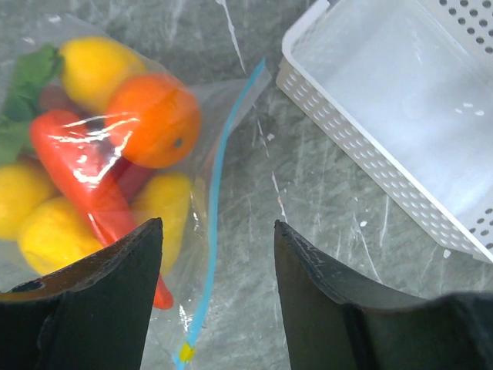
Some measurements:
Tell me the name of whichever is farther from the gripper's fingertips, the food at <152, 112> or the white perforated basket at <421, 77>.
the white perforated basket
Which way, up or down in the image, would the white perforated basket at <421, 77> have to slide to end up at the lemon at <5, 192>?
down
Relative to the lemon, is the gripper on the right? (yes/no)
yes
